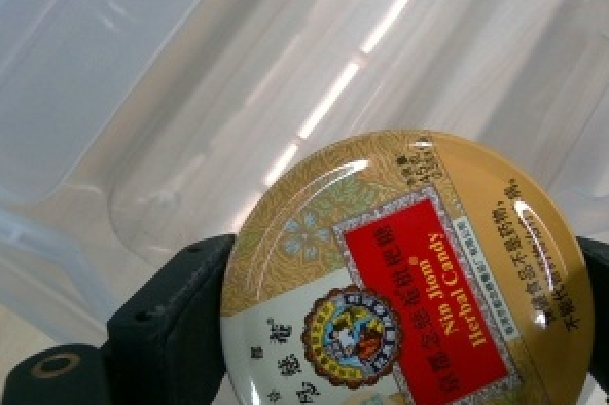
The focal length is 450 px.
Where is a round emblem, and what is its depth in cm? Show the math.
Position in the image: (352, 336)
Edges: (306, 348), (398, 325)
Size in pixels = √((398 - 306)² + (348 - 325)²) = 95 px
True size ≈ 1.6 cm
Distance = focal length × true size / size in pixels = 450 × 1.6 / 95 = 7.6 cm
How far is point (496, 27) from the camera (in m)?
0.222
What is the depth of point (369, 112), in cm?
21.4
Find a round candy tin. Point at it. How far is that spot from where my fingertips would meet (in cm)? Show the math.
Where the fingertips would meet: at (400, 260), depth ≈ 11.2 cm
Round candy tin: at (406, 321), depth ≈ 7.8 cm
Forward = object depth - fingertip depth = 7.8 - 11.2 = -3.4 cm
Right of the fingertips ≈ -0.2 cm
Down from the fingertips ≈ 0.9 cm
Straight-line distance = √(forward² + right² + down²) = √((-3.4)² + (-0.2)² + 0.9²) = 3.5 cm
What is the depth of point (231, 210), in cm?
20.6
